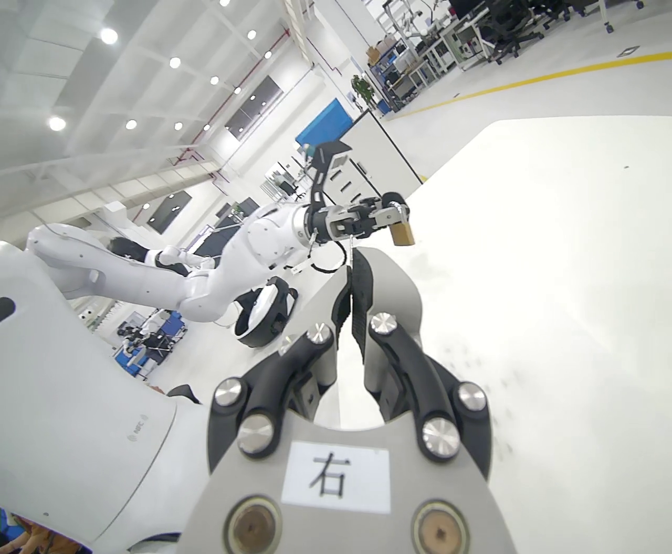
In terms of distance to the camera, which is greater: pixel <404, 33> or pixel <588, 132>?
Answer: Pixel <404, 33>
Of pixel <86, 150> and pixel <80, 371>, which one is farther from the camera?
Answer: Pixel <86, 150>
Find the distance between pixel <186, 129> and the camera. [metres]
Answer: 5.5 m
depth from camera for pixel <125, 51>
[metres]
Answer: 2.9 m
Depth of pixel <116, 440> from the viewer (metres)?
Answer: 0.3 m
